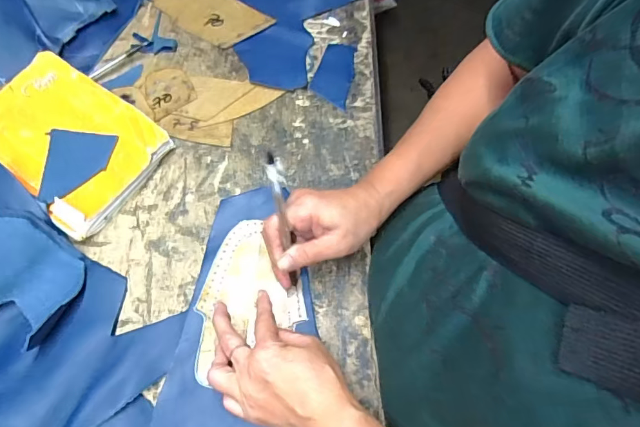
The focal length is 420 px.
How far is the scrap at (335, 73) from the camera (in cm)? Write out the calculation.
Opposite edges: (349, 45), (334, 105)
True span parallel to the image plane ~ 7.6 cm
Span in pixels = sqrt((349 - 334)**2 + (105 - 45)**2) = 62 px
Depth = focal length * true span / span in pixels = 420 * 7.6 / 62 = 51.5 cm
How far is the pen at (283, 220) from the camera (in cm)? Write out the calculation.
Opposite edges: (268, 150), (296, 286)
True span parallel to the image plane ~ 11.8 cm
Span in pixels = sqrt((296 - 268)**2 + (286 - 150)**2) = 139 px
Depth = focal length * true span / span in pixels = 420 * 11.8 / 139 = 35.7 cm
